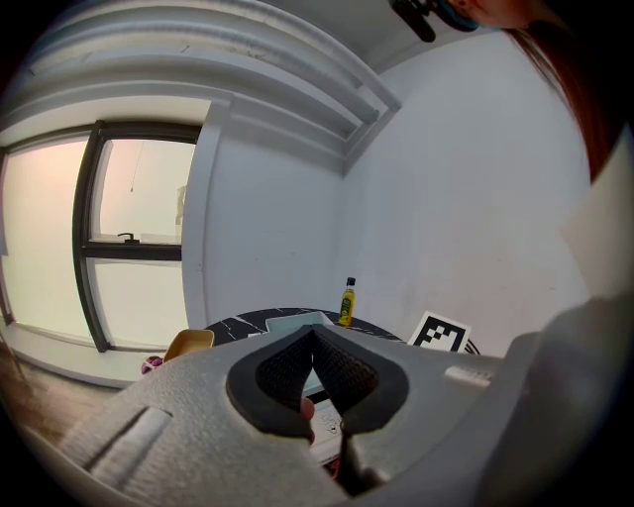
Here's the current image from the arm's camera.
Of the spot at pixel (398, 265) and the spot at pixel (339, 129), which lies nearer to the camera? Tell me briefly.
The spot at pixel (398, 265) is closer to the camera.
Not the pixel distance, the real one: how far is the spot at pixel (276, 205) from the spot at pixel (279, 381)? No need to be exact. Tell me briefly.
Straight line: 95 cm.
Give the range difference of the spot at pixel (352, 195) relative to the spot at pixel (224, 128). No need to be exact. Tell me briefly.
The spot at pixel (352, 195) is farther by 46 cm.
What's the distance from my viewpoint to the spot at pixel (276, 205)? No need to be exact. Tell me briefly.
91 cm.
